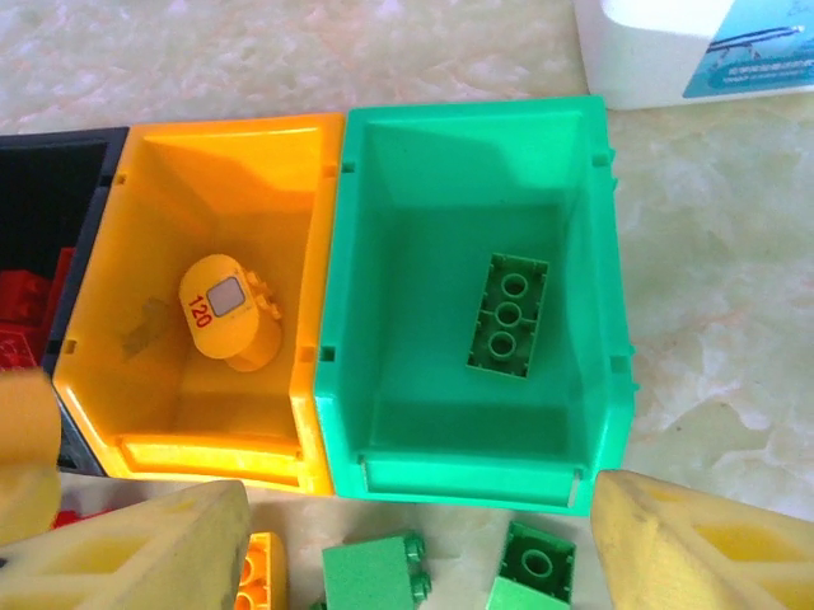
Is the straight-line separation between the green container seen at (x=382, y=254) and the gripper's fingertips more than 30 centimeters? (Y/N) N.
Would the gripper's fingertips need to travel more than 60 centimeters in a straight line to reach the black container seen at (x=51, y=191)? (Y/N) N.
